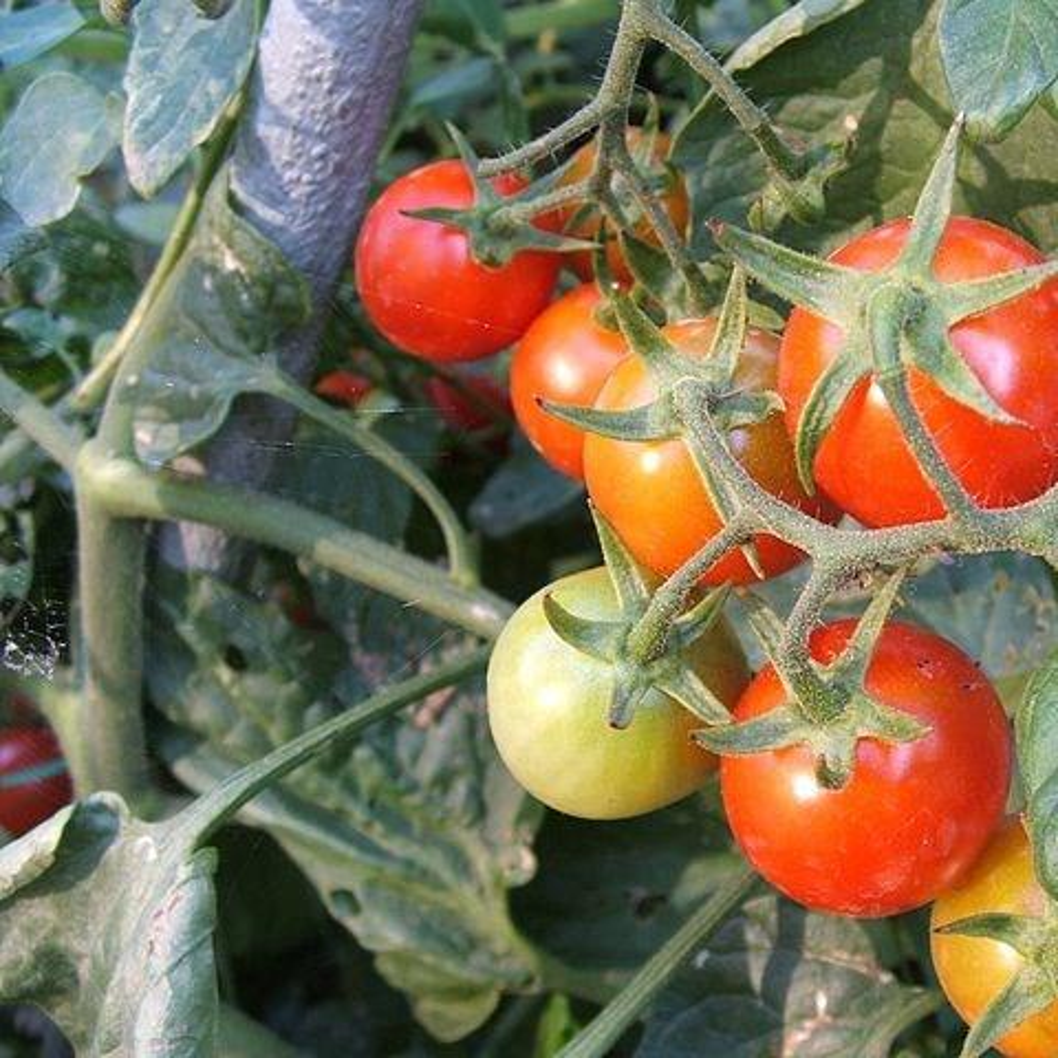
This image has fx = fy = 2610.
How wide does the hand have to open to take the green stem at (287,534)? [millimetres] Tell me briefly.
Best guess: 5 mm.
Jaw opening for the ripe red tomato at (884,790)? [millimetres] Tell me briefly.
Roughly 29 mm.
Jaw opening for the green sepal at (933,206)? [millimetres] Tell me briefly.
3 mm wide.
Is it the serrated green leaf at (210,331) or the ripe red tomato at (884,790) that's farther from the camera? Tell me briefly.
I'd go with the serrated green leaf.
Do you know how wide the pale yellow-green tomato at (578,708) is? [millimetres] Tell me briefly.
I'd say 26 mm.
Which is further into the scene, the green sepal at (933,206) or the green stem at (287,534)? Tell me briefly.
The more distant is the green stem.
